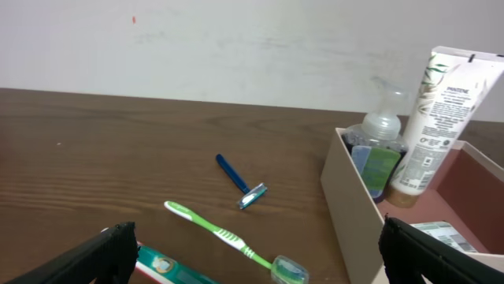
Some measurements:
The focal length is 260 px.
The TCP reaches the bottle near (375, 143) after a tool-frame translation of 0.144 metres to the right, 0.062 metres down and 0.202 metres forward.
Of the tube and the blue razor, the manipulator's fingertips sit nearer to the blue razor.
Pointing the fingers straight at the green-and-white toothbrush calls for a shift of 0.034 metres to the right and 0.142 metres down.
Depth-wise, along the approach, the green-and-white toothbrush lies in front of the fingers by 0.093 metres.
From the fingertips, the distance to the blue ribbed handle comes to 0.294 metres.
